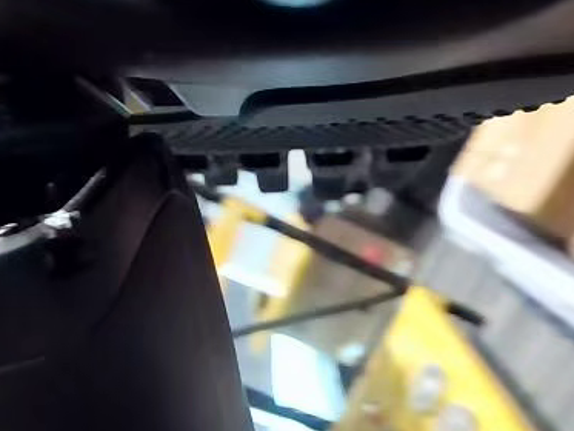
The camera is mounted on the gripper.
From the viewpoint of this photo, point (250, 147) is 3.3 inches away.
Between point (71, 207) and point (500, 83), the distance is 2.2 inches.
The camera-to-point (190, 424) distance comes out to 2.8 inches.
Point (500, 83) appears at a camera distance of 2.5 inches.
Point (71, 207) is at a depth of 2.1 inches.
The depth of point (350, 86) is 2.6 inches.
